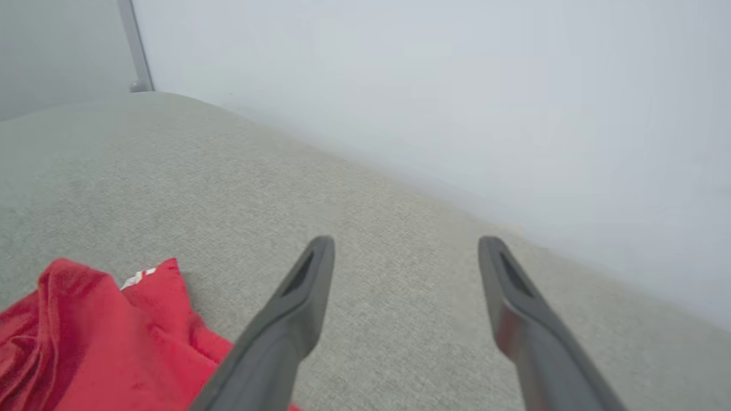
<question>How far from the camera would you say the garment seen at (96,365) is?
A: 20.5 cm
B: 12.9 cm
C: 51.5 cm
D: 32.5 cm</question>
<answer>A</answer>
<question>How far from the camera would you say the point at (279,370) is?
A: 7.0 cm
B: 14.3 cm</question>
<answer>A</answer>
<question>How far from the camera would you say the point at (727,99) is?
A: 37.2 cm
B: 374.1 cm
C: 80.3 cm
D: 173.3 cm</question>
<answer>A</answer>
<question>How far from the camera would you say the point at (616,329) is?
A: 29.2 cm
B: 19.4 cm</question>
<answer>A</answer>
<question>How far from the camera would you say the point at (154,22) is?
A: 190.0 cm
B: 96.9 cm</question>
<answer>B</answer>
<question>How far from the camera would you say the point at (266,373) is?
A: 3.5 cm
B: 1.8 cm
C: 6.8 cm
D: 13.0 cm</question>
<answer>C</answer>
